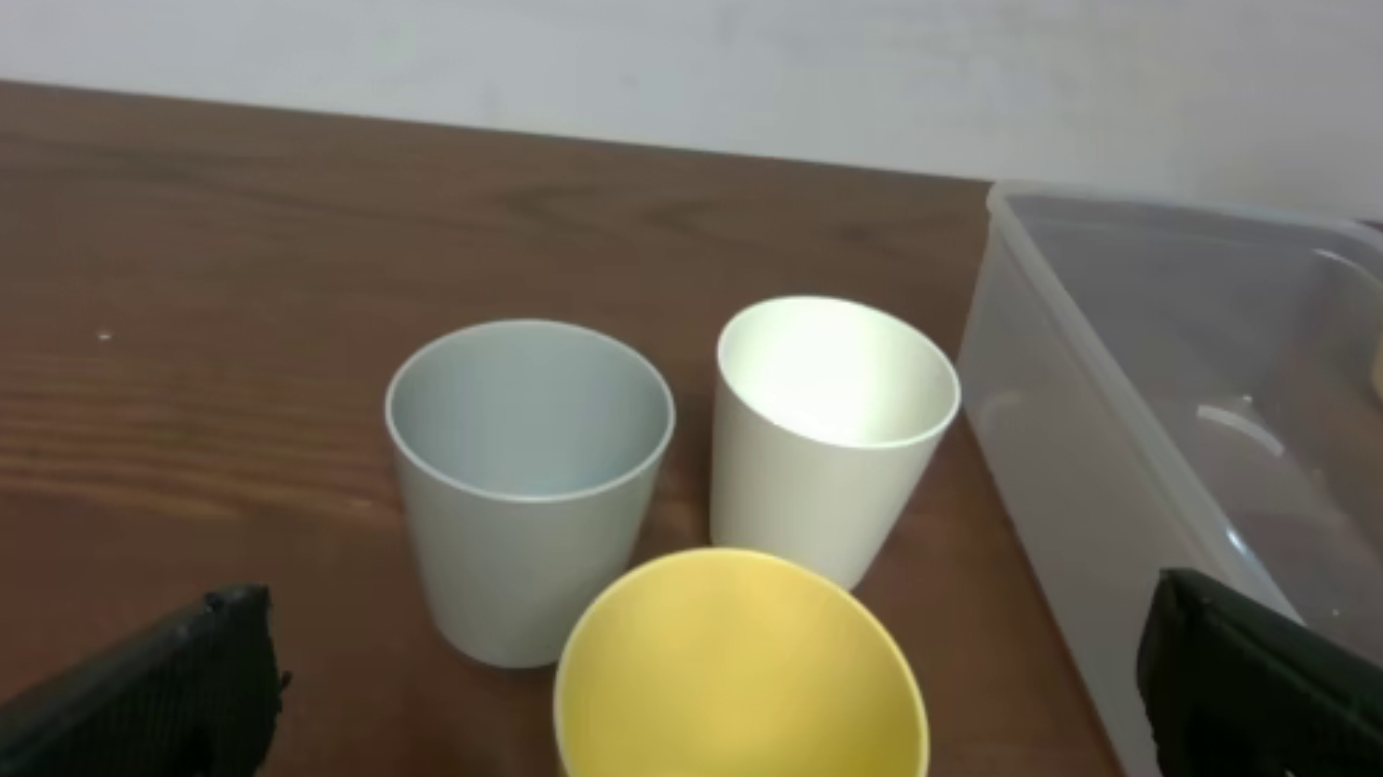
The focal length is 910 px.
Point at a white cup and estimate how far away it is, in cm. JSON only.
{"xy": [836, 395], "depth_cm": 32.3}
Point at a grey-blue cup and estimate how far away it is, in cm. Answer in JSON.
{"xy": [526, 401], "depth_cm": 28.8}
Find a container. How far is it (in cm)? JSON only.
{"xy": [1191, 409], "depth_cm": 43.5}
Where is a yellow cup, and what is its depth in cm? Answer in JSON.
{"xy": [736, 694], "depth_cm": 22.6}
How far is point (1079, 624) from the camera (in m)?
0.292
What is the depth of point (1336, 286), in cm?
37.8
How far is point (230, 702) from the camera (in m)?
0.086
